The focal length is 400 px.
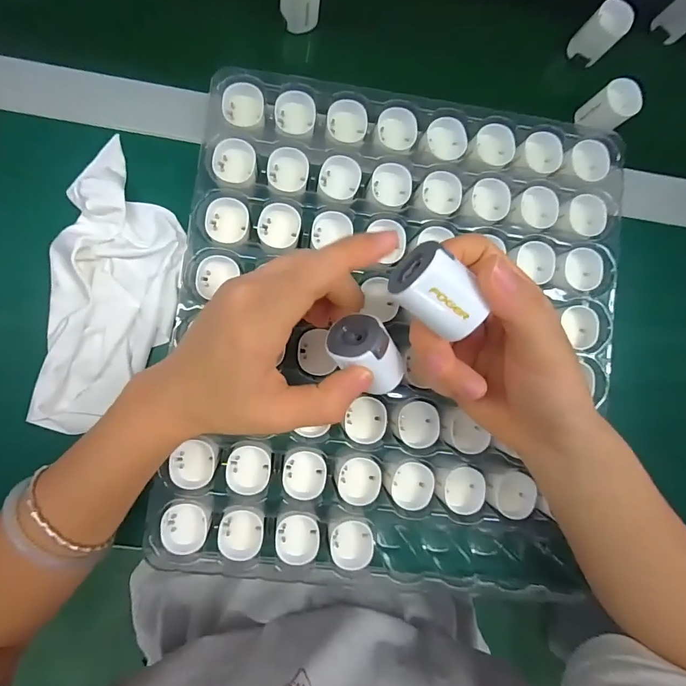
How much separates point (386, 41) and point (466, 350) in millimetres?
429

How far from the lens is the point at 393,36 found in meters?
0.455

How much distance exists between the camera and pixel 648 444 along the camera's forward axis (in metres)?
0.390

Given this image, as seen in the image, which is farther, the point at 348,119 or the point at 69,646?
the point at 69,646

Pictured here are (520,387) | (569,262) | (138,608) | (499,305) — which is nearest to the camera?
(499,305)

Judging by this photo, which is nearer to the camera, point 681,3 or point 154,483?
point 154,483

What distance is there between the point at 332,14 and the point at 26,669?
128.9cm

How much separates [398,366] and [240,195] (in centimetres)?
15.5

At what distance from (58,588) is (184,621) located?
0.173 metres

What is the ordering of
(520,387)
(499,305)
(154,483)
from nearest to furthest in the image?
(499,305) → (520,387) → (154,483)

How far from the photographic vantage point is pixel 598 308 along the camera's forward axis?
0.294 m

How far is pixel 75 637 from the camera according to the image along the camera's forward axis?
877 millimetres

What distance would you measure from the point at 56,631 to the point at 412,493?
1027mm

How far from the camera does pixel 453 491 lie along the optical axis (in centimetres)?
29.4

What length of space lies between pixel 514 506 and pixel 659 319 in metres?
0.234

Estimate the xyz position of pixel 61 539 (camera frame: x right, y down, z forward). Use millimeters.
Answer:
(-155, 107, 215)

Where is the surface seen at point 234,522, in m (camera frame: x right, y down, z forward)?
(-0.073, 0.118, 0.269)

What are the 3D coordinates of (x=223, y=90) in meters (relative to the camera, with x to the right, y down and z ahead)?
(-0.082, -0.171, 0.256)

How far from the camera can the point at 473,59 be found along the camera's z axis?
1.436 feet

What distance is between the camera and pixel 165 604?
385 mm

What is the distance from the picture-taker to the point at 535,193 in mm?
292

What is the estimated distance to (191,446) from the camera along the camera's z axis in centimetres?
26.7

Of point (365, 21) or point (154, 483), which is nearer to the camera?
point (154, 483)
